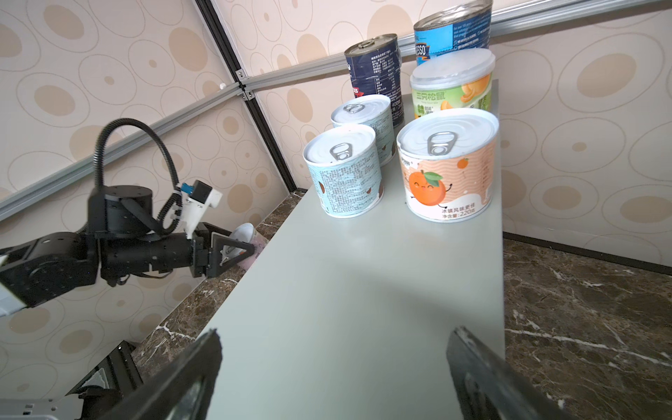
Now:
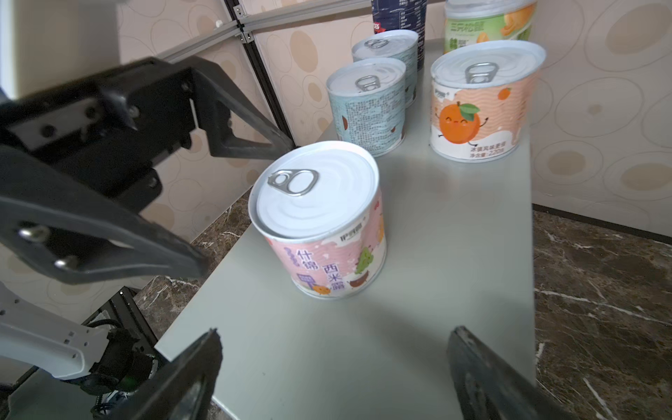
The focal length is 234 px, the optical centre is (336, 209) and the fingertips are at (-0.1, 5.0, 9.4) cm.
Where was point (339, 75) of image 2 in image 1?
[316, 142]
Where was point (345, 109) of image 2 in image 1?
[321, 176]
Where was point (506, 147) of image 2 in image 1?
[476, 207]
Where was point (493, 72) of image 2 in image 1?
[452, 142]
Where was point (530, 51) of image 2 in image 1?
[486, 119]
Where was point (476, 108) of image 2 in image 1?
[439, 176]
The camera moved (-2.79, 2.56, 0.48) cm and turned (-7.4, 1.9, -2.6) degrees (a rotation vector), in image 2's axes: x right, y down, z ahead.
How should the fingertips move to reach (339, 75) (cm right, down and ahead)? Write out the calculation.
Match in image 1: (316, 142)
Lens distortion: small, but non-square pixels can throw off triangulation
Depth by eye ≈ 23.5 cm
Right of the camera ≈ 0.3 cm
Down from the camera ≈ -12.6 cm
From the fingertips = (right, down, depth) - fingertips = (0.3, -12.6, 23.5) - (-0.1, 5.0, 9.4) = (0.4, -17.6, 14.1) cm
Would the fingertips close on that exact spot? no
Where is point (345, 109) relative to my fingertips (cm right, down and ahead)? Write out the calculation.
Match in image 1: (321, 176)
Lens distortion: small, but non-square pixels can throw off triangulation
Depth by eye ≈ 20.9 cm
Right of the camera ≈ 0.9 cm
Down from the camera ≈ -8.4 cm
From the fingertips = (right, down, depth) - fingertips = (0.9, -8.4, 20.9) - (-0.1, 5.0, 9.4) = (1.0, -13.4, 11.5) cm
Would the fingertips close on that exact spot? no
